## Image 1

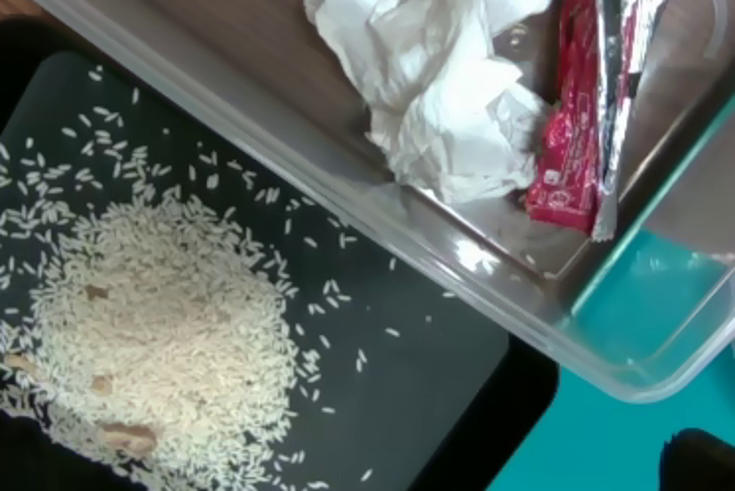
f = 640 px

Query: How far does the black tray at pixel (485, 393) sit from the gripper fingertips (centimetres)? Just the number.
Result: 22.7
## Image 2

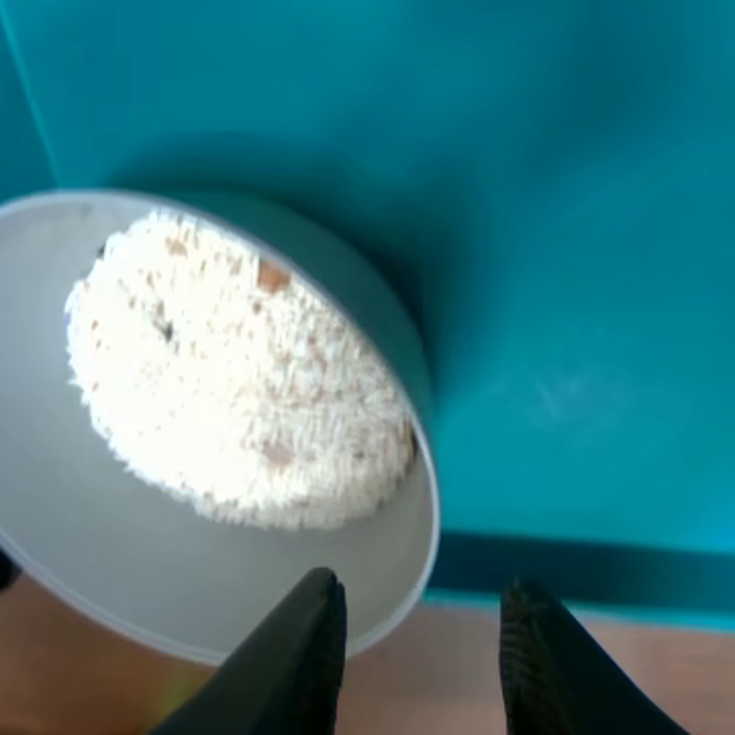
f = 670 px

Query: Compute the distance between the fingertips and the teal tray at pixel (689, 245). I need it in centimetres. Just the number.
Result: 9.5
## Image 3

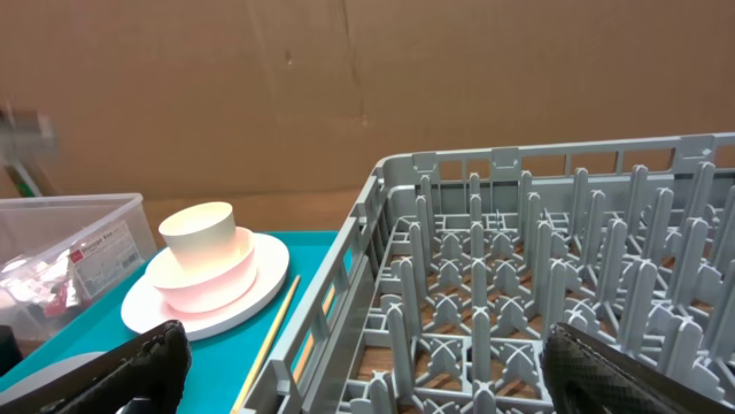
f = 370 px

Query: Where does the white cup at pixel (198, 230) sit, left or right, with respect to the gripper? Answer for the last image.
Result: left
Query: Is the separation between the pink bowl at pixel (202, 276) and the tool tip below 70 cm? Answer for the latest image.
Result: Yes
